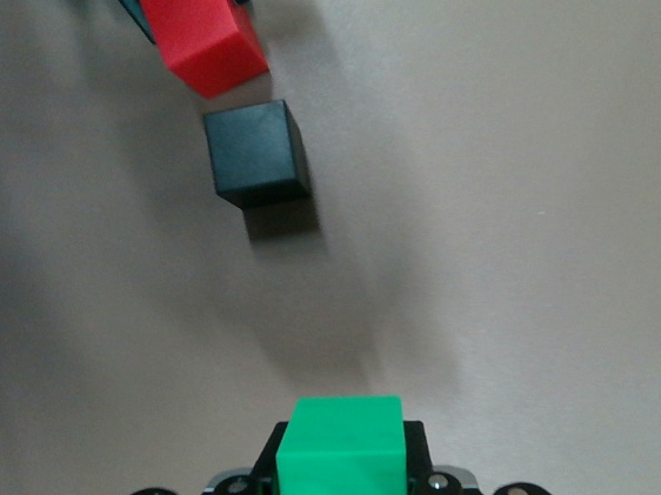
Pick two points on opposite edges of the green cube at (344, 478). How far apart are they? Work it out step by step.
Actual size ≈ 3.3 cm
Edges: (279, 481), (406, 476)
Size in the image = sqrt((406 - 279)^2 + (481 - 476)^2) = 127 px
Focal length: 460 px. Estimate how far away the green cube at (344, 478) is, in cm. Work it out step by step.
Distance from the camera = focal length * actual size / size in the image = 460 * 3.3 / 127 = 12.0 cm
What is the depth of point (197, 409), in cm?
21.4
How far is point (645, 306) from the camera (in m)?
0.214
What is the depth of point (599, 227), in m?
0.216
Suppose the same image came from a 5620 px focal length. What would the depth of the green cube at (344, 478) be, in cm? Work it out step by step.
Distance from the camera = focal length * actual size / size in the image = 5620 * 3.3 / 127 = 146.0 cm
